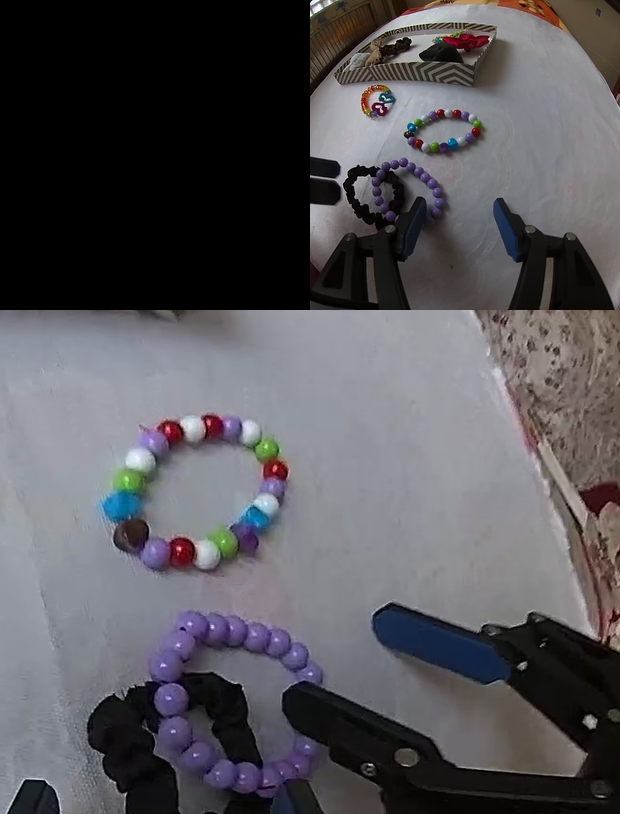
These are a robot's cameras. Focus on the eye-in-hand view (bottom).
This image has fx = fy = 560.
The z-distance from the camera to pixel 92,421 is 17.2 cm.
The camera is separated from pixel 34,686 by 13.3 cm.
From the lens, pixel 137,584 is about 16.5 cm away.
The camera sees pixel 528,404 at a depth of 136.5 cm.
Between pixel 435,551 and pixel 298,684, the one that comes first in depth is pixel 298,684.
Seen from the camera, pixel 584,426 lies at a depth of 159.8 cm.
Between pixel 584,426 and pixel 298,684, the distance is 173.8 cm.
